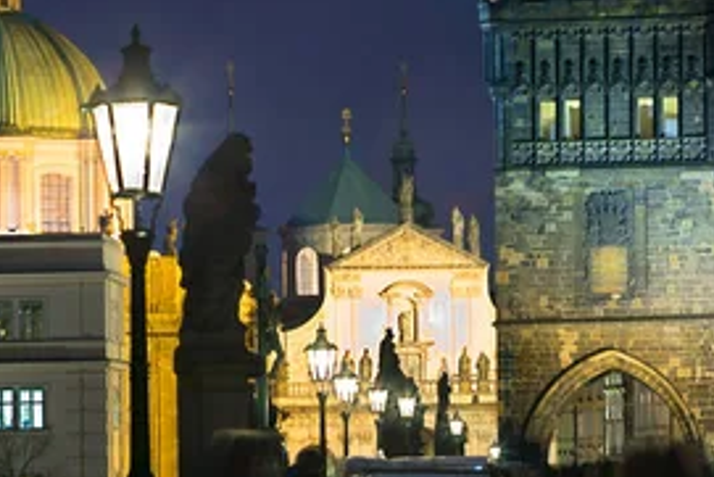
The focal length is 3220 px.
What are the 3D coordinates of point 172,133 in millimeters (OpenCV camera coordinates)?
(-1132, -647, 19740)

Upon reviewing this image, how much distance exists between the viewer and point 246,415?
2688cm

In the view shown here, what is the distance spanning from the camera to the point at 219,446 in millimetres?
25737

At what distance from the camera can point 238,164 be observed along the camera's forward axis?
90.4 ft

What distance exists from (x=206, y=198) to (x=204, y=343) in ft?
4.09

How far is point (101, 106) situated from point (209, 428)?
736cm

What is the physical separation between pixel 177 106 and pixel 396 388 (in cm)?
2824

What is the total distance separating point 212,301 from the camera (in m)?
27.0

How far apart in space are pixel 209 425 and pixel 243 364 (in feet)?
1.89

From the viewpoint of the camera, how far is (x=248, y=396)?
2684cm

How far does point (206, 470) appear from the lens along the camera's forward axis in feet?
85.8

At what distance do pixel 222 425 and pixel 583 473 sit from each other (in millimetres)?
3387

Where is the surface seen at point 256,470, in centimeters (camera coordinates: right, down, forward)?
(-73, 168, 2340)

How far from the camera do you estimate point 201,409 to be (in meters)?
26.9

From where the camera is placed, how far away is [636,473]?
14058 mm

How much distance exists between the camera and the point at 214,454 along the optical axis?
25.8 m

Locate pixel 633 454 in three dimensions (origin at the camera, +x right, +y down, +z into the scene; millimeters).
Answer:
(1226, 957, 14322)

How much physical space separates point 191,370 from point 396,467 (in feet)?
16.8
